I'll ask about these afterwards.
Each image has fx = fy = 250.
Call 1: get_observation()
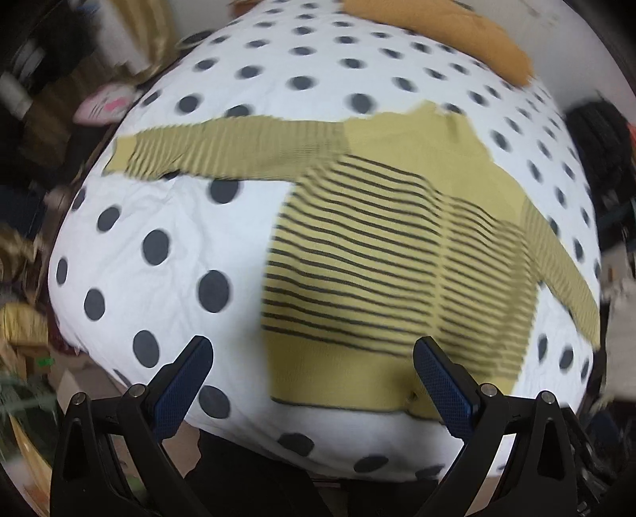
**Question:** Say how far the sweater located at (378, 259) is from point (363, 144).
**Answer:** roughly 268 millimetres

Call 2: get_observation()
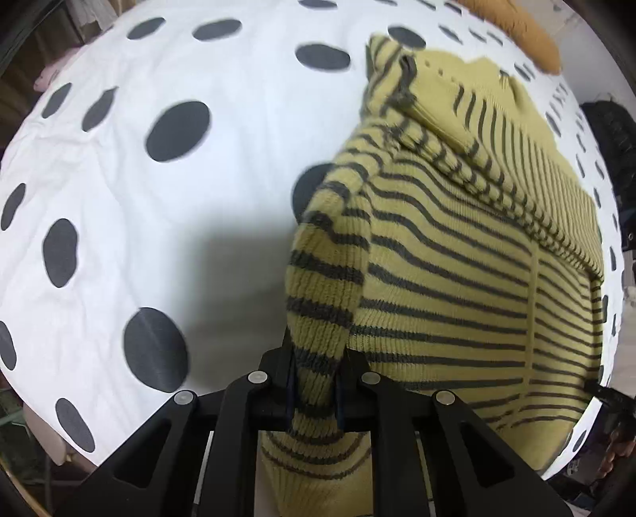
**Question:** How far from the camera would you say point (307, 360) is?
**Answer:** roughly 82 millimetres

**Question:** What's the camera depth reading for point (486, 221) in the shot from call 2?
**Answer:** roughly 161 millimetres

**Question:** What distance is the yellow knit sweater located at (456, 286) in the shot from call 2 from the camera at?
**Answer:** roughly 150 millimetres

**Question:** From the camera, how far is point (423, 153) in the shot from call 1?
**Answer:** roughly 510 millimetres

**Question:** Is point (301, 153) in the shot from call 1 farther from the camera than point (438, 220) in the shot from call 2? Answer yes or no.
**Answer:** yes

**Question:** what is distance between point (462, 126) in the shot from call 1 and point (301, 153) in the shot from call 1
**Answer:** roughly 488 millimetres

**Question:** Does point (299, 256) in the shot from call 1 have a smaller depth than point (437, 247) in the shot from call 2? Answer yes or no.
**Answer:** no

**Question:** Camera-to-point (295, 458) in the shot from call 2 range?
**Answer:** roughly 79 millimetres

